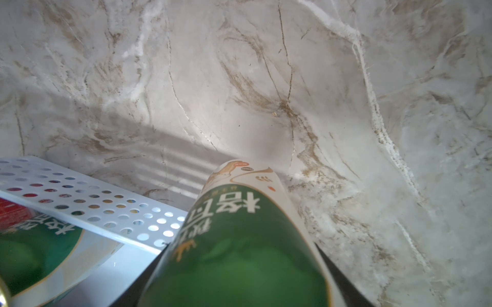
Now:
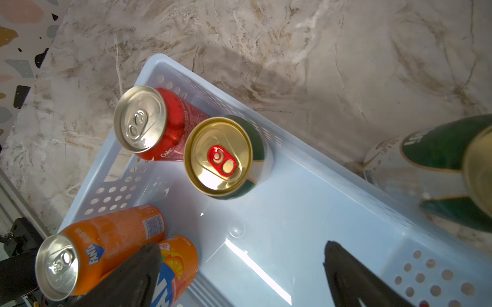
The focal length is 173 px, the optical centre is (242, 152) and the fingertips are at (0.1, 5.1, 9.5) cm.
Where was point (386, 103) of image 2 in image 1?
[229, 128]
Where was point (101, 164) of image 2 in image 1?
out of view
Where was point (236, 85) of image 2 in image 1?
[78, 136]
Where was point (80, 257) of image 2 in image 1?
out of view
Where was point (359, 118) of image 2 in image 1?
[209, 147]
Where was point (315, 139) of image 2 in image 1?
[175, 178]
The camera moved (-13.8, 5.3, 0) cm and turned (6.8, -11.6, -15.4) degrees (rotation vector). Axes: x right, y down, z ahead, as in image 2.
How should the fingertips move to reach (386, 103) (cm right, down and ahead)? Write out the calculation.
Same point in image 1: (229, 128)
Lens distortion: small
With the camera's turn undone = (229, 128) rotated by (-6.8, 11.6, 15.4) degrees = (268, 151)
Disparity in x = 268 − 386 = -118 px
Pixels from centre = 268 − 242 = 26 px
Depth = (focal length × move right − pixels from centre × move ahead) ÷ disparity = (173 × (-13.8) − 26 × 0) ÷ (-118) = (-2387.4 − 0) ÷ (-118) = -2387.4 ÷ (-118) = 20.2 cm
Right of the camera ≈ 16.9 cm
Down from the camera ≈ -5.3 cm
From the fingertips = (right, down, depth) − fingertips = (16.9, -5.3, 20.2) − (0.1, 5.1, 9.5) = (16.8, -10.4, 10.7) cm
If I closed now, would that point be between the fingertips? no
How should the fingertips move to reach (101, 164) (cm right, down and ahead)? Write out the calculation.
Same point in image 1: out of view, so can't triangulate
Depth ≈ 19.6 cm
Right of the camera = (x − centre x) × depth ÷ focal length = (101 − 242) × 19.6 ÷ 173 = -16.0 cm
Down from the camera = (y − centre y) × depth ÷ focal length = (164 − 152) × 19.6 ÷ 173 = 1.4 cm
From the fingertips = (right, down, depth) − fingertips = (-16.0, 1.4, 19.6) − (0.1, 5.1, 9.5) = (-16.1, -3.7, 10.1) cm
If I closed now, would that point be between the fingertips? no
